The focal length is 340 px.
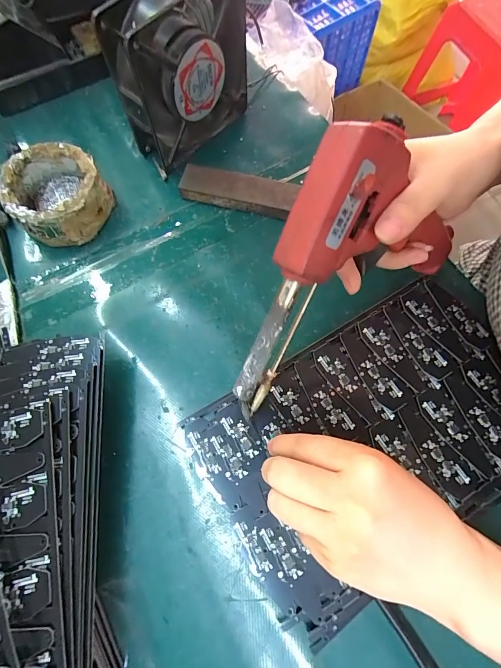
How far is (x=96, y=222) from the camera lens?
304mm

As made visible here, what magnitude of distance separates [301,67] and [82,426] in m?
0.634

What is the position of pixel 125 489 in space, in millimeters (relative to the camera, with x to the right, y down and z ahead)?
(-92, 114, 243)

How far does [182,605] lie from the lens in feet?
0.718

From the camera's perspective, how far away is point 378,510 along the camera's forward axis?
160 mm

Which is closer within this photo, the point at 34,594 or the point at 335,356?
the point at 34,594

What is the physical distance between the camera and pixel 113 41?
0.812ft

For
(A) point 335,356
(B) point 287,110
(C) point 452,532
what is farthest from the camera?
(B) point 287,110

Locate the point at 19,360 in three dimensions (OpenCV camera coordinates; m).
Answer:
(-0.163, 0.019, 0.233)

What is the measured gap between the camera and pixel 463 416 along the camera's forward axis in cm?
24.6

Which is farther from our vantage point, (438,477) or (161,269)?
(161,269)

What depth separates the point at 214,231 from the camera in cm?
31.5

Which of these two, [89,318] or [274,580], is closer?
[274,580]

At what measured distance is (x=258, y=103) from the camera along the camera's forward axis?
0.369m

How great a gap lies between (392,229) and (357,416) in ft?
0.433

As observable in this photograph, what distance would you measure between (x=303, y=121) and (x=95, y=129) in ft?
0.722

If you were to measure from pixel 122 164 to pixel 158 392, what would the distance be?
0.239 meters

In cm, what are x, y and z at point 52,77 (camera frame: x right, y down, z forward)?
(-20.9, -27.0, 35.2)

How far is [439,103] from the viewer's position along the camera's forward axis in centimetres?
125.7

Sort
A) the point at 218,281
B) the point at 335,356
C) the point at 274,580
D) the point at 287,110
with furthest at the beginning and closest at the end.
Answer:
the point at 287,110 > the point at 218,281 > the point at 335,356 > the point at 274,580

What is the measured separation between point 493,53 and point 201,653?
136.8cm

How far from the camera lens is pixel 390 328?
0.271 m

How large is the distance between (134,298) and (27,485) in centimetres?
15.7
